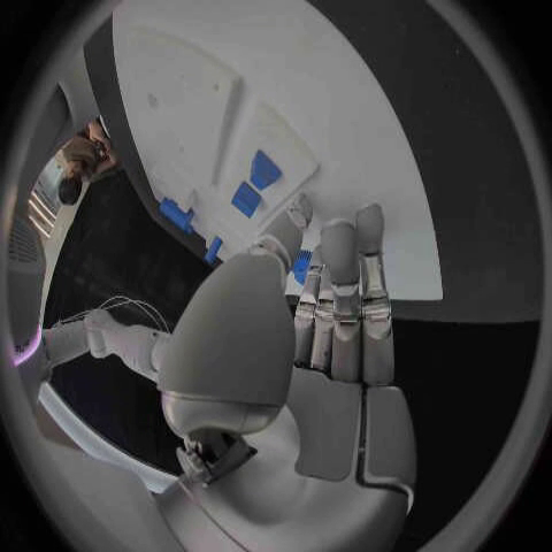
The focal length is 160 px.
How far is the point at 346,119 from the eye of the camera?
0.202ft

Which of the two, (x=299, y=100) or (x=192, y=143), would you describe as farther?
(x=192, y=143)

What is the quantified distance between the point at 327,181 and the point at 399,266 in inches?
3.71

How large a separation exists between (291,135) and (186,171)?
0.145 m

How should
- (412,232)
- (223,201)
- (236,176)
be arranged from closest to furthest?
(412,232) < (236,176) < (223,201)

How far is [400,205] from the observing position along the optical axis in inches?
3.20

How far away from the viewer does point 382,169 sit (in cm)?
7.2

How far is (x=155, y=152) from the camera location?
147 millimetres

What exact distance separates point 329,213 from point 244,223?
0.110m

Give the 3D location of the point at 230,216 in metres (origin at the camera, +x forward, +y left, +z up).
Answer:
(0.196, 0.062, 0.062)

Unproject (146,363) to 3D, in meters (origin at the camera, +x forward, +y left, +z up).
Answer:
(0.292, 0.332, -0.180)

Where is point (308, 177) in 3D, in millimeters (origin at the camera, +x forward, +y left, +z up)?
(97, -21, 53)

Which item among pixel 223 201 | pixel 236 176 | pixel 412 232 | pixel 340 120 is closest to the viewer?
pixel 340 120

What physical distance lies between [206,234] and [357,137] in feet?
1.036

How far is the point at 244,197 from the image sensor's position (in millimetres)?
124

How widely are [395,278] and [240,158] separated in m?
0.170

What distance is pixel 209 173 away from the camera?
0.139 m

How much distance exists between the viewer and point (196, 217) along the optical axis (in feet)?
0.895

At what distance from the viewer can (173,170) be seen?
16.5cm

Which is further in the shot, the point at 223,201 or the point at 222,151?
the point at 223,201

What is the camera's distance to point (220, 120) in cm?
8.4

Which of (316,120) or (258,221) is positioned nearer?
(316,120)

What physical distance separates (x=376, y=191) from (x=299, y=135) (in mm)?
57
